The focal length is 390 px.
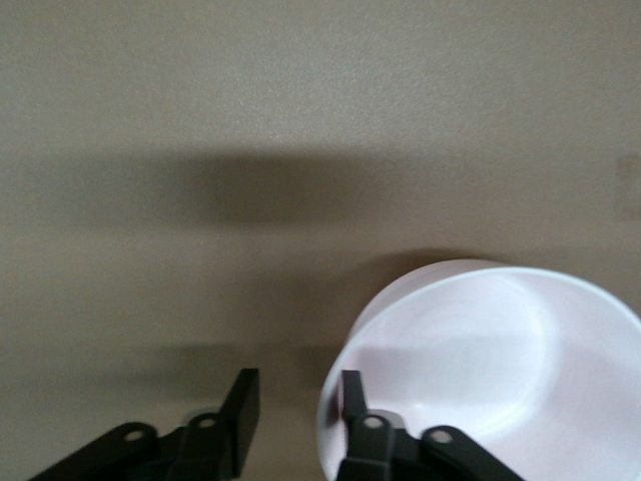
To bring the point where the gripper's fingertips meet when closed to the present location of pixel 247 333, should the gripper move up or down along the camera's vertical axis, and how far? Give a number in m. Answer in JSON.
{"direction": "up", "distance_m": 0.023}

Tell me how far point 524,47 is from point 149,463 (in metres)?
0.188

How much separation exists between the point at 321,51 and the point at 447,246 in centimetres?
9.3

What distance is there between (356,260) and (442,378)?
0.228ft

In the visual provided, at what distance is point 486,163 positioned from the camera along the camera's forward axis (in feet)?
0.515

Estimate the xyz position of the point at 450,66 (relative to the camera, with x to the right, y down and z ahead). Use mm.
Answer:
(48, -68, 147)

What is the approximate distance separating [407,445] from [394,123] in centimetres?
11.3

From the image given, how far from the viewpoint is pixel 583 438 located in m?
0.164

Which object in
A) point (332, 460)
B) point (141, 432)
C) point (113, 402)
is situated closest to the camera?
point (141, 432)

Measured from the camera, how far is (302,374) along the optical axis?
0.179 metres

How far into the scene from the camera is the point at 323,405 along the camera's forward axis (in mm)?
138

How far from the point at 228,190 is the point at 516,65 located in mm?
122

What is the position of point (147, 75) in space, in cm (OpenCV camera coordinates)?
(-6.6, -6.4, 14.5)

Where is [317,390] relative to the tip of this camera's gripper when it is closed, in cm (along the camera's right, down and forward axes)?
(0.8, 0.6, 1.7)

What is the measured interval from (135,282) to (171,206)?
3.7 centimetres

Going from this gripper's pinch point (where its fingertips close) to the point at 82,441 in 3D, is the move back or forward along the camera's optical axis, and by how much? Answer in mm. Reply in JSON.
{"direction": "forward", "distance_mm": 21}

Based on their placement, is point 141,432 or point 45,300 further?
point 45,300

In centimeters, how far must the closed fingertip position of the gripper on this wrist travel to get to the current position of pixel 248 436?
2.8

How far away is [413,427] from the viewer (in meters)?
0.184

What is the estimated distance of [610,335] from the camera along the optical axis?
0.481 ft

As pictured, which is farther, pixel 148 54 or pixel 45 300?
pixel 45 300

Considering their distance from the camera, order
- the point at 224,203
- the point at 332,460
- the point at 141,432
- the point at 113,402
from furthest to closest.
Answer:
the point at 113,402
the point at 224,203
the point at 332,460
the point at 141,432

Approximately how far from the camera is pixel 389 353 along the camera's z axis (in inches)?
6.73

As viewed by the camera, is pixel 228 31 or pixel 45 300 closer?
pixel 228 31

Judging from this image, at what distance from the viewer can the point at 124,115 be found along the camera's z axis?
148 millimetres

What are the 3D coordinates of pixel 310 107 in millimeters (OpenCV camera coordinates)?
(-5, -53, 150)

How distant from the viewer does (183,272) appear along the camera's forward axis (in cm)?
16.5
